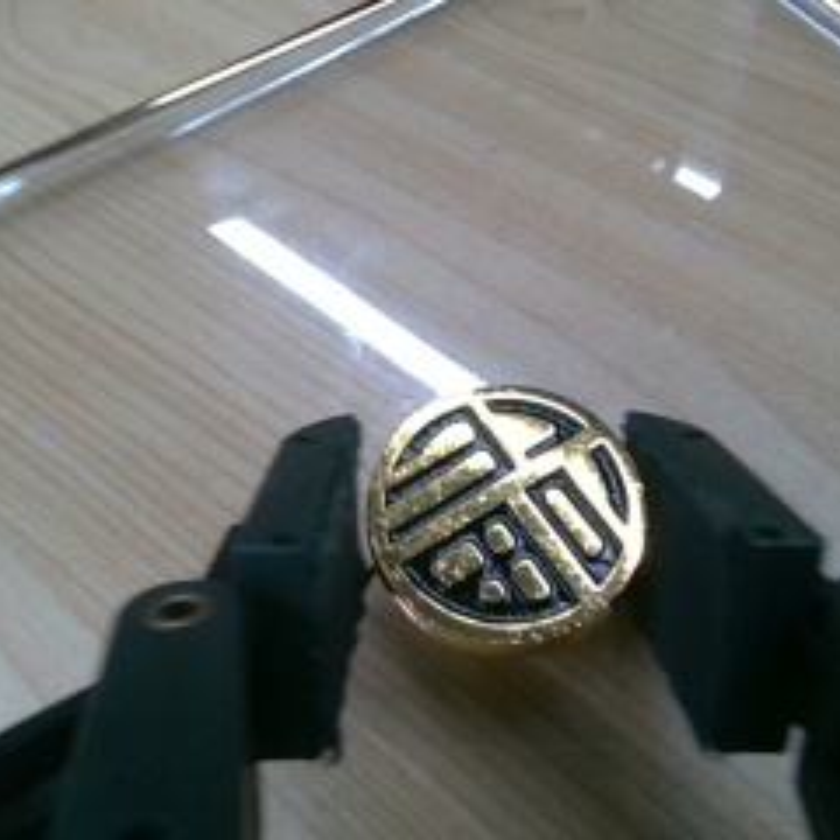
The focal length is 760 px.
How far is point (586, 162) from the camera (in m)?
0.153
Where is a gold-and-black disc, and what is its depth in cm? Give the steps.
Pixel: (505, 491)
Edge pixels: (369, 519), (642, 519)
Apparent size = 642 - 369 = 273 px
Real size ~ 2.7 cm
Distance = focal length * real size / apparent size = 760 * 2.7 / 273 = 7.5 cm
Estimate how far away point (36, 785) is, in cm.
6.0
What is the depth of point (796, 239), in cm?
13.9
